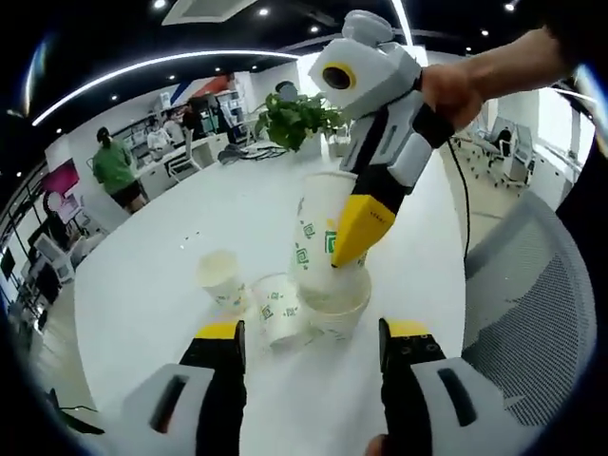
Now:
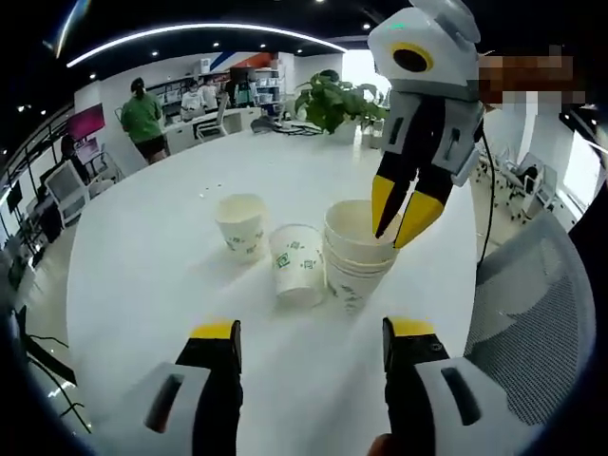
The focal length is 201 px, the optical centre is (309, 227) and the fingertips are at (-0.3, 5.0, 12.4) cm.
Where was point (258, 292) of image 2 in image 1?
[254, 340]
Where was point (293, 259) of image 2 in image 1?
[276, 309]
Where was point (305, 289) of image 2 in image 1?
[293, 335]
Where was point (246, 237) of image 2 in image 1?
[229, 293]
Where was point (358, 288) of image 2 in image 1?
[341, 328]
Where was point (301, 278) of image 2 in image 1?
[287, 326]
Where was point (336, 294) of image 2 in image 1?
[324, 333]
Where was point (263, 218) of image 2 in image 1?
[240, 274]
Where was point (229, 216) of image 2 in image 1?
[209, 277]
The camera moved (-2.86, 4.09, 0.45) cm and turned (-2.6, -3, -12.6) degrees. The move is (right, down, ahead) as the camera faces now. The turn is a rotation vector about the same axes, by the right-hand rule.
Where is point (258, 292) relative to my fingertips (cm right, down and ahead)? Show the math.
Same point in image 1: (254, 340)
Lens distortion: too large to triangulate
Depth ≈ 24.8 cm
Right of the camera ≈ -6.6 cm
Down from the camera ≈ 8.4 cm
Offset = (right, down, depth) - fingertips = (-6.6, 8.4, 24.8) - (-0.3, 5.0, 12.4) = (-6.3, 3.4, 12.4) cm
Is that point where the fingertips would close? no
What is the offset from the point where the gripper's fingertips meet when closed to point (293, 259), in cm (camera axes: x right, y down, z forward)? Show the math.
Same point in image 1: (276, 309)
Lens distortion: too large to triangulate
Depth ≈ 21.7 cm
Right of the camera = (x - centre x) × depth / focal length = (293 - 309) × 21.7 / 201 = -1.7 cm
Down from the camera = (y - centre y) × depth / focal length = (259 - 227) × 21.7 / 201 = 3.5 cm
Offset = (right, down, depth) - fingertips = (-1.7, 3.5, 21.7) - (-0.3, 5.0, 12.4) = (-1.4, -1.5, 9.3) cm
Is that point where the fingertips would close? no
